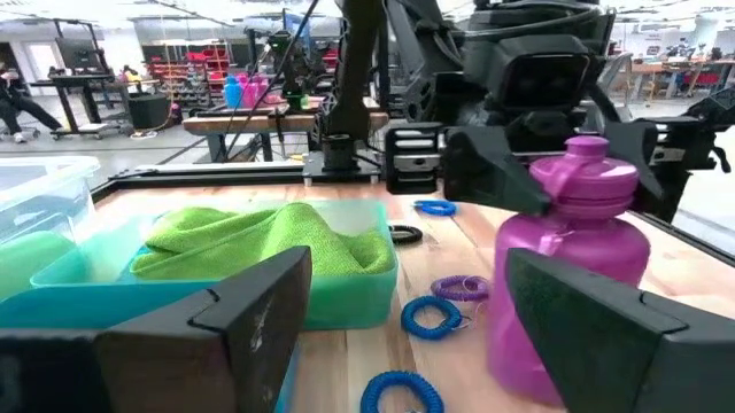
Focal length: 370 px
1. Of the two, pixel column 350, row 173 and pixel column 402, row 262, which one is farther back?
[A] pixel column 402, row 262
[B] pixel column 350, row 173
[B] pixel column 350, row 173
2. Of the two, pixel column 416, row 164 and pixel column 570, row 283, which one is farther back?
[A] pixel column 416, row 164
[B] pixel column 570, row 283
[A] pixel column 416, row 164
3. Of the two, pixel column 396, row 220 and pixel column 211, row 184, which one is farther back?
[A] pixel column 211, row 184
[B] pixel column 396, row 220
[A] pixel column 211, row 184
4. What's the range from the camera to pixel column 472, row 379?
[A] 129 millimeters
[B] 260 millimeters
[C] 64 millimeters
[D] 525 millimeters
[B] 260 millimeters
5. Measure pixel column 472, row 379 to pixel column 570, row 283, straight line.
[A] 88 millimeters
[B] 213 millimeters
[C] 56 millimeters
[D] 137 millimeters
[B] 213 millimeters
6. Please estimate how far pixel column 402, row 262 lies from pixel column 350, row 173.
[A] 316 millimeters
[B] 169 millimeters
[A] 316 millimeters
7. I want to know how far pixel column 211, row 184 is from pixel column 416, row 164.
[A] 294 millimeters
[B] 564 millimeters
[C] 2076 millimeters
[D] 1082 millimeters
[B] 564 millimeters
